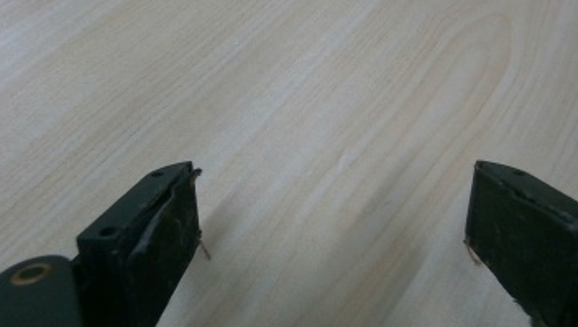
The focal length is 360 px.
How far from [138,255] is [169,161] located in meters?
0.07

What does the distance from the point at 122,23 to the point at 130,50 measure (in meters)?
0.01

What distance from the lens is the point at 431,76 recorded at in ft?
0.47

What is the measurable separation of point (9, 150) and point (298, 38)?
113mm

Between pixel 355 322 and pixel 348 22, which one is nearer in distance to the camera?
pixel 355 322

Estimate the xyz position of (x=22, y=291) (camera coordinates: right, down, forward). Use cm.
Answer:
(-3.9, 1.9, 5.4)

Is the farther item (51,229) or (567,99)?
(567,99)

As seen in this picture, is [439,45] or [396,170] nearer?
[396,170]

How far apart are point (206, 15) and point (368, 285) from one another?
0.409 ft

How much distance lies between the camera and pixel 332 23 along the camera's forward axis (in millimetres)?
153

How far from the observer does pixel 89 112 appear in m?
0.13

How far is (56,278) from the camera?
56mm

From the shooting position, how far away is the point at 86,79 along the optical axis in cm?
13.7

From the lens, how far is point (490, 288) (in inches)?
4.40

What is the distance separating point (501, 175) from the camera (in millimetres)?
82

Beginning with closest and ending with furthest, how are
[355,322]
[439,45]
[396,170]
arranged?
[355,322]
[396,170]
[439,45]

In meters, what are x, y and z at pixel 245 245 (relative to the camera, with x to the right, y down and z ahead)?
(-0.014, 0.026, 0.114)

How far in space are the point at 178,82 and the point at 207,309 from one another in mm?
82

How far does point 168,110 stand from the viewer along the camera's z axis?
13.3cm

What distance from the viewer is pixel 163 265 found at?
72 millimetres

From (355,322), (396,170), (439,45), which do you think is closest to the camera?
(355,322)

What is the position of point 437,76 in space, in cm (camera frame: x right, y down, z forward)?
(6.2, -3.6, 14.4)
